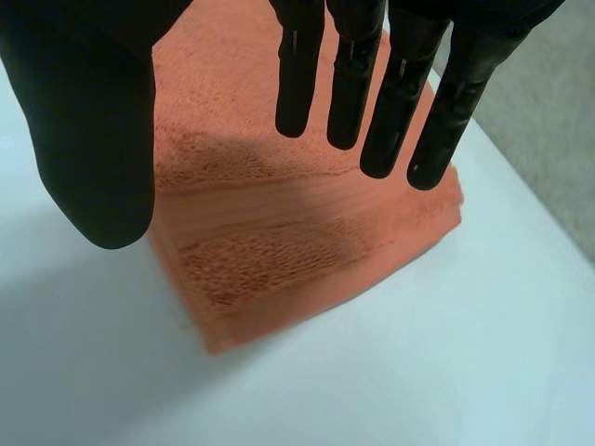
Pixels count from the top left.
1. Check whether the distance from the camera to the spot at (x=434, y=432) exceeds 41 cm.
No.
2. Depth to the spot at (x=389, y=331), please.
19.6 cm.
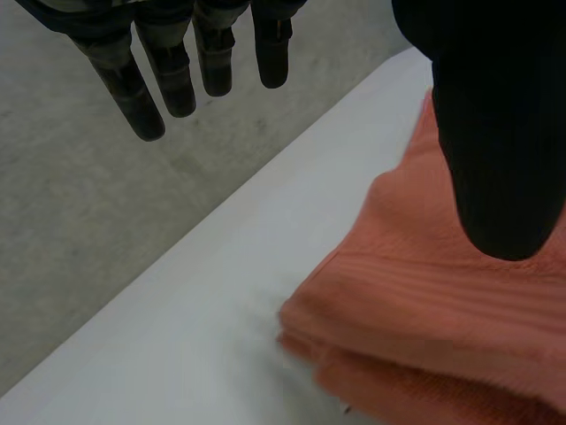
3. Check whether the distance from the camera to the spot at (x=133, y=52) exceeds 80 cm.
No.
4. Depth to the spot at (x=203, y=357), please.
31.2 cm.
